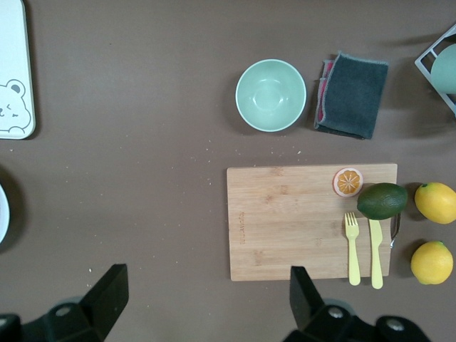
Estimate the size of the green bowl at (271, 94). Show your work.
Real span ≈ 12.0 cm
Edge pixels: (271, 59), (271, 131)
Span in the image = 131 - 59 = 72 px
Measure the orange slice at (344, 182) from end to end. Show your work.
Real span ≈ 5.7 cm
Edge pixels: (333, 182), (363, 182)
Span in the image = 363 - 333 = 30 px
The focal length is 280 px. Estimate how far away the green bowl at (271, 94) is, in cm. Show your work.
Depth = focal length * real span / span in the image = 280 * 12.0 / 72 = 46.7 cm
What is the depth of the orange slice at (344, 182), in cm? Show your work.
Depth = focal length * real span / span in the image = 280 * 5.7 / 30 = 53.2 cm
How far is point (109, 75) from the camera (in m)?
0.515
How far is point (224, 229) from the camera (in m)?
0.566
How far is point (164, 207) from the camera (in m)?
0.560
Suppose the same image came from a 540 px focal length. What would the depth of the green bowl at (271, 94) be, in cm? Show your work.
Depth = focal length * real span / span in the image = 540 * 12.0 / 72 = 90.0 cm
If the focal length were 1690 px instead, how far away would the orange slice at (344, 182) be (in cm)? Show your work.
Depth = focal length * real span / span in the image = 1690 * 5.7 / 30 = 321.1 cm
